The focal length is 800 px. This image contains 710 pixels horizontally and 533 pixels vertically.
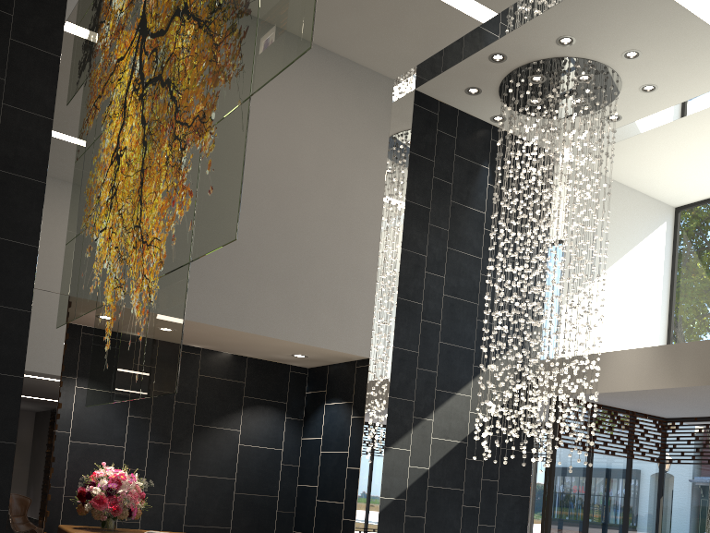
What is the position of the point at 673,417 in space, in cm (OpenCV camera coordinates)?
(450, 210, 1111)

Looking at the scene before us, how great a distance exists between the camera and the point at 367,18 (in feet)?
27.9

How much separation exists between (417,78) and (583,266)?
2.78 metres

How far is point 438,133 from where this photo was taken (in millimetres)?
9795

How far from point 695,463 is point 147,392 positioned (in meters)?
9.30

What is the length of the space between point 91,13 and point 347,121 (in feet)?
11.8

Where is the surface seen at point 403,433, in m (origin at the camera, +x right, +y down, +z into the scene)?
(0.54, 1.84, 8.73)

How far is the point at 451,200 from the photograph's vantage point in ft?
32.0

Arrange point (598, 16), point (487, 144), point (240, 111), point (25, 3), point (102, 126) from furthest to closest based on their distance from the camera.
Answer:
1. point (487, 144)
2. point (598, 16)
3. point (25, 3)
4. point (102, 126)
5. point (240, 111)

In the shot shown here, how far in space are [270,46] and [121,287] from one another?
5.42ft

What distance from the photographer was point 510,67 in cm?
911

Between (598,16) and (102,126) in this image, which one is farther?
(598,16)

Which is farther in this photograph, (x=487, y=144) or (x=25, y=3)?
(x=487, y=144)

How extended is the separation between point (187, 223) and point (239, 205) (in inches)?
20.5

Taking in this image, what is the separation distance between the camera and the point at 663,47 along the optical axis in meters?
8.52

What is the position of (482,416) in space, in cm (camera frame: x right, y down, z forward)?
(141, 163, 870)

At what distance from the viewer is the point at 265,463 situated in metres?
9.11

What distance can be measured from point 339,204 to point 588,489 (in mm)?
5010

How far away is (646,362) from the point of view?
920cm

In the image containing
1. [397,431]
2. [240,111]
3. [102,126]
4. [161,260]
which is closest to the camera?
[240,111]

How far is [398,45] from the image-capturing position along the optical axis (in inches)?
350

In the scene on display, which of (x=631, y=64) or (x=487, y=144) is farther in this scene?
(x=487, y=144)

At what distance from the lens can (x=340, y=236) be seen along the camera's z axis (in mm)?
8728
